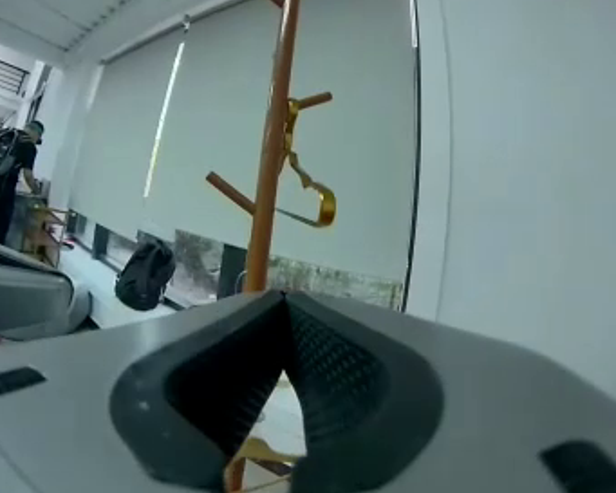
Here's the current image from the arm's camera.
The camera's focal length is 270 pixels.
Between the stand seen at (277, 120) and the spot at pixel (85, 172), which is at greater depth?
Between the stand seen at (277, 120) and the spot at pixel (85, 172), the object deeper in the scene is the spot at pixel (85, 172).
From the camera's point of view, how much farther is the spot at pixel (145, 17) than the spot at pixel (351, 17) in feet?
The depth offset of the spot at pixel (145, 17) relative to the spot at pixel (351, 17) is 1.9 ft.
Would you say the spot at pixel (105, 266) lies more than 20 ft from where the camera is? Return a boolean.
False
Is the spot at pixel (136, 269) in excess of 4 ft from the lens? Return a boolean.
True
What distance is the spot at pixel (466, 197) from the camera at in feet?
The spot at pixel (466, 197) appears at a camera distance of 2.5 ft.
